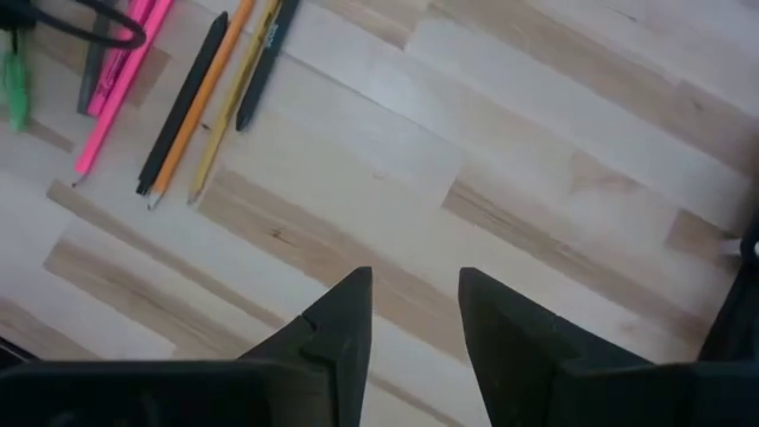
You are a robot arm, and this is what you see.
- If the gripper's shell got scuffed by the pencil seen at 206,90, which side, right or left in the camera's view, would the scuff most likely be on?
= left
- From the camera's view, to which side is the black pen seen at 278,31 displaced from the gripper, left or right?
= left
